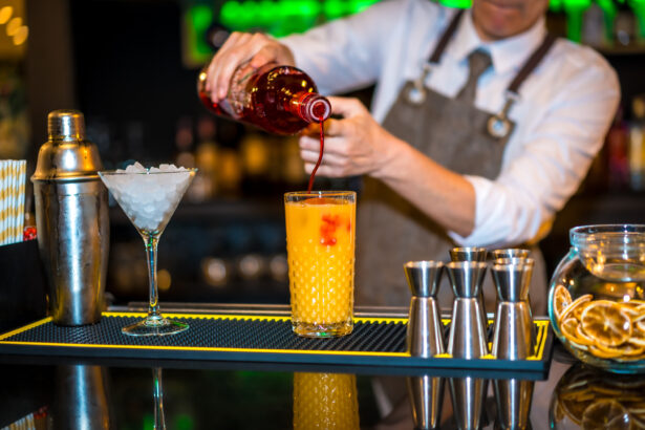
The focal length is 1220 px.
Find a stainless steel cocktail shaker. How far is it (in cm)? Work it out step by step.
Position in the image: (71, 219)
Opposite edges: (63, 110), (78, 324)
Size in the image = sqrt((78 - 63)^2 + (324 - 110)^2) = 215 px
Real size ≈ 24.3 cm
Depth = focal length * real size / size in the image = 1220 * 24.3 / 215 = 137.9 cm
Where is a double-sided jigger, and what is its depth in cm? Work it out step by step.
Position in the image: (513, 308)
Opposite edges: (513, 258), (513, 359)
Size in the image = 359 - 258 = 101 px
Real size ≈ 9.8 cm
Depth = focal length * real size / size in the image = 1220 * 9.8 / 101 = 118.4 cm
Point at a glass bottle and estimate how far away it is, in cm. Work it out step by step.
Position in the image: (270, 99)
Opposite edges: (197, 89), (330, 106)
Size in the image = sqrt((330 - 197)^2 + (106 - 89)^2) = 134 px
Real size ≈ 16.0 cm
Depth = focal length * real size / size in the image = 1220 * 16.0 / 134 = 145.7 cm
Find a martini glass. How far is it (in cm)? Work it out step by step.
Position in the image: (149, 221)
Opposite edges: (147, 169), (155, 335)
Size in the image = sqrt((155 - 147)^2 + (335 - 169)^2) = 166 px
Real size ≈ 18.3 cm
Depth = focal length * real size / size in the image = 1220 * 18.3 / 166 = 134.5 cm
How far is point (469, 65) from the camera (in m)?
1.955
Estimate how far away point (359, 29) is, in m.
2.013
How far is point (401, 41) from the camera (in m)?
2.027
